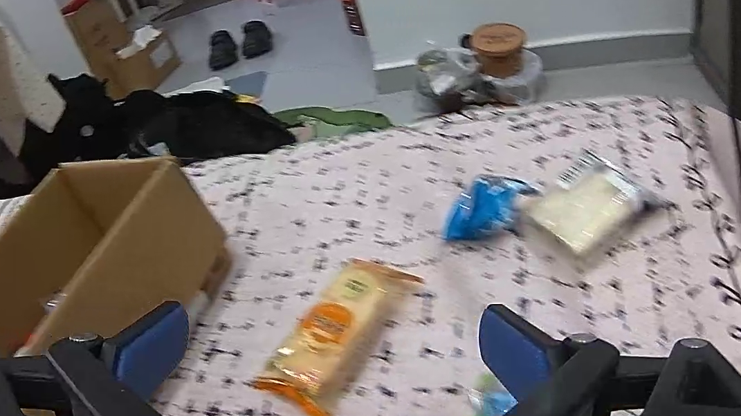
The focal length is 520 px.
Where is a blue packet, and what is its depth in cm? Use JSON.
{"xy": [481, 206], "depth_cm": 30.5}
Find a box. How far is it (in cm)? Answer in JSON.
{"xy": [151, 241], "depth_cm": 31.7}
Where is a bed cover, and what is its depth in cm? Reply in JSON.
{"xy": [386, 172], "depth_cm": 41.2}
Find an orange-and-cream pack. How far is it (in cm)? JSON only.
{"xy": [335, 337], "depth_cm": 28.3}
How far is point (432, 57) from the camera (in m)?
1.26
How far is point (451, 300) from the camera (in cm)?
30.4
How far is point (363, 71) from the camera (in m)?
1.64
